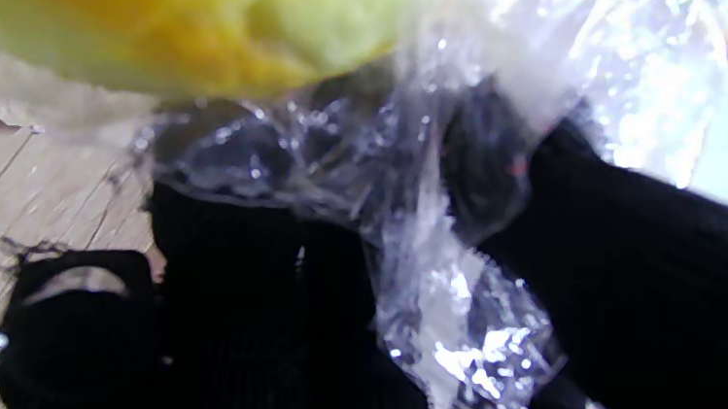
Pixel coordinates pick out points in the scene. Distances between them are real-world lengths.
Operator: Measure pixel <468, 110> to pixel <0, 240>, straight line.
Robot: 19.4 cm
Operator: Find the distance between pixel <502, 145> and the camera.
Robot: 8.4 cm
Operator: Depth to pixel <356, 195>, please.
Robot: 8.9 cm
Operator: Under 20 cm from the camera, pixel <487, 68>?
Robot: yes
